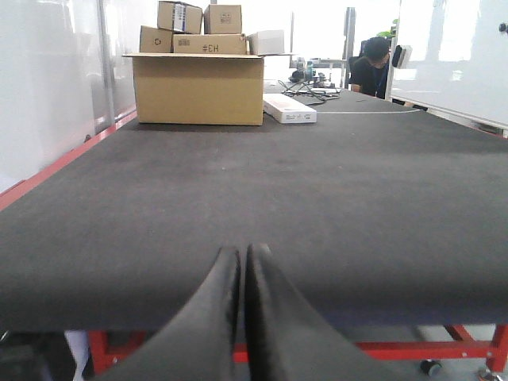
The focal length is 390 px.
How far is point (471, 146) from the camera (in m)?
1.136
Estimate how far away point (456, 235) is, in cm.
58.5
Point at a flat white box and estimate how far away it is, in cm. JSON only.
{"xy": [290, 109], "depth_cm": 147.9}
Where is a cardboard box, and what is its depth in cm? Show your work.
Position in the image: (199, 89)
Edge pixels: (134, 87), (263, 90)
Span in pixels = √((263 − 134)² + (90 − 87)²) = 129 px
True span ≈ 44.3 cm
Depth = focal length × true span / span in pixels = 390 × 44.3 / 129 = 133.9 cm
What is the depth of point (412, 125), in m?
1.437
